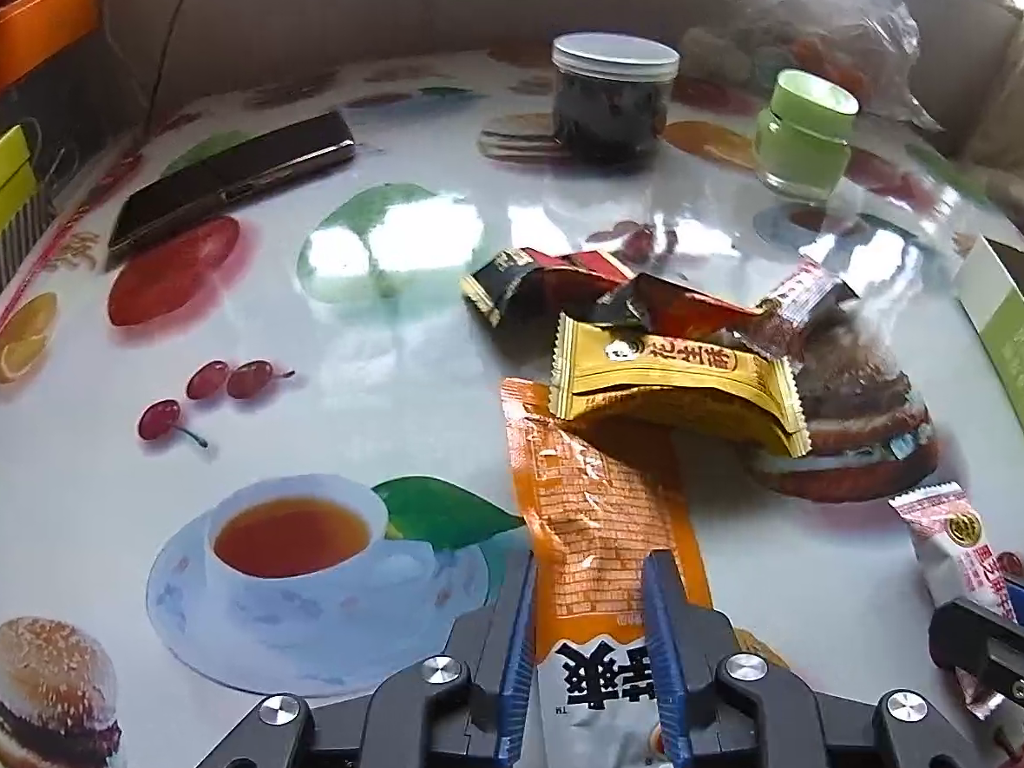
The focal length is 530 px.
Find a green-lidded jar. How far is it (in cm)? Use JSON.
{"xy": [808, 117], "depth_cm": 22.7}
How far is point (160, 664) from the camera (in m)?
0.107
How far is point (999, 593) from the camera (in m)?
0.118
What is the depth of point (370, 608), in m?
0.127
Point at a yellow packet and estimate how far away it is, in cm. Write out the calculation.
Position in the image: (707, 387)
Endpoints: (553, 365), (801, 411)
Span in pixels = sqrt((801 - 553)**2 + (411 - 365)**2) = 252 px
Physical span ~ 7.8 cm
Distance from the camera = focal length * physical span / span in pixels = 530 * 7.8 / 252 = 16.4 cm
